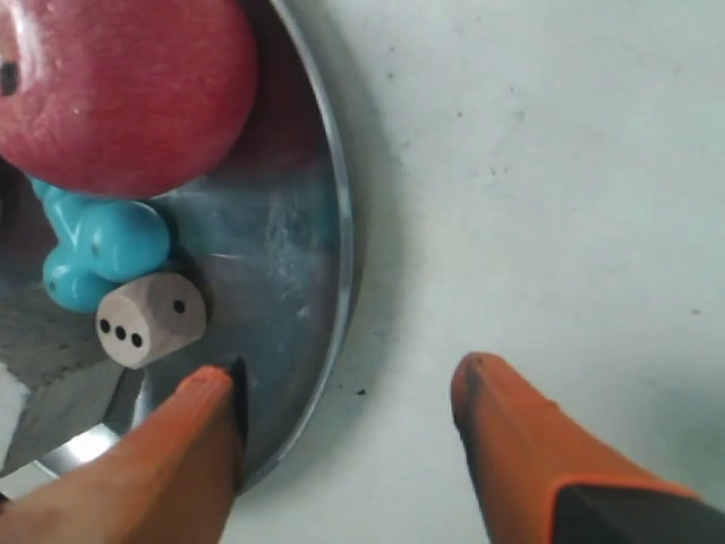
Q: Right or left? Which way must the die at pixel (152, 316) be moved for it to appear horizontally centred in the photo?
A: right
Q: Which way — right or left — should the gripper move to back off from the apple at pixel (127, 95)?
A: right
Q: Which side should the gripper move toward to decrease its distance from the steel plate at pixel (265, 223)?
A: left
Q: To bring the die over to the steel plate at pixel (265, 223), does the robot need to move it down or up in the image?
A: up
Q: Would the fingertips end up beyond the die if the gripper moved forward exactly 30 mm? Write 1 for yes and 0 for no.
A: 0
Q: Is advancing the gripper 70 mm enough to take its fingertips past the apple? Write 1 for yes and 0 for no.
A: 1
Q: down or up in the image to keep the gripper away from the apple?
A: down
